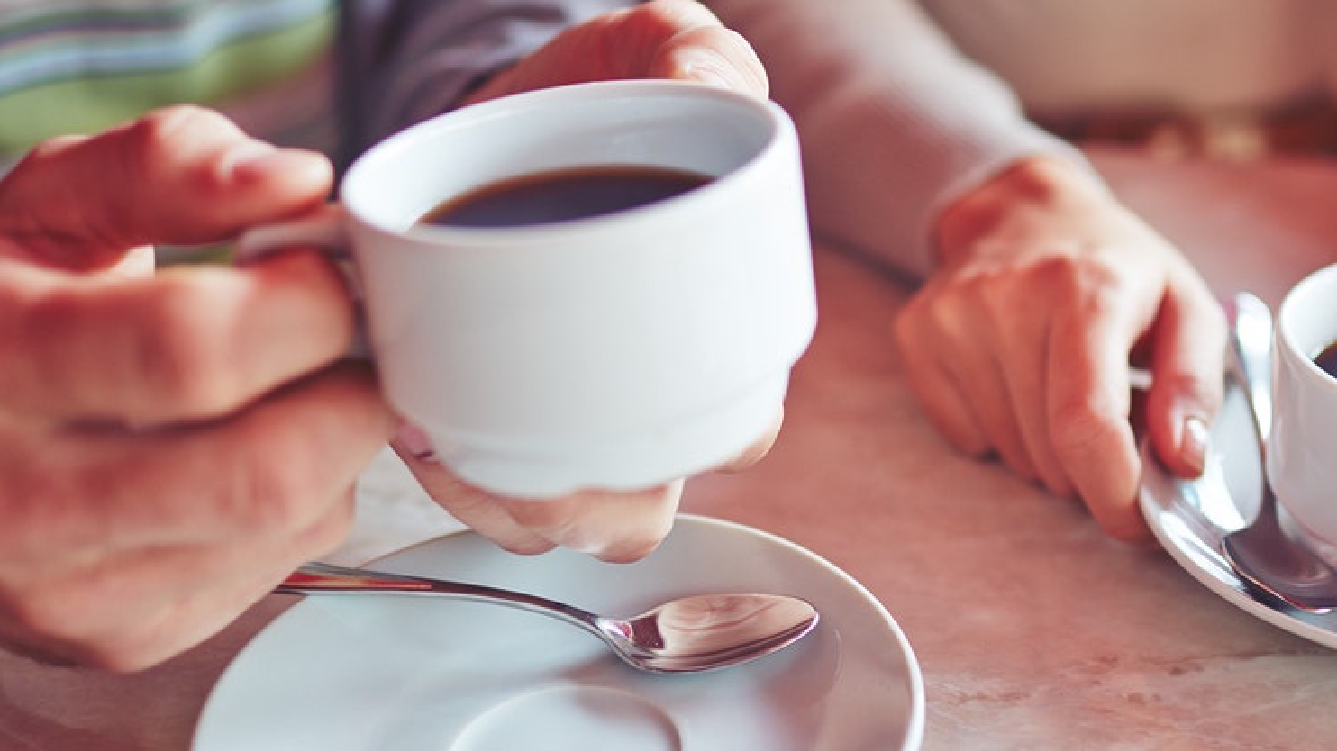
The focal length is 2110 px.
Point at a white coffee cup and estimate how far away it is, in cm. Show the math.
Position in the image: (582, 290)
Opposite edges: (242, 251), (811, 272)
Apparent span = sqrt((811 - 242)**2 + (272 - 251)**2) = 569 px
Real span ~ 10.4 cm
Distance = focal length * real span / apparent span = 2110 * 10.4 / 569 = 38.6 cm
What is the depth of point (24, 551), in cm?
40.0
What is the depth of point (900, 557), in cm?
52.2
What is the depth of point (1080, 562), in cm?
51.7
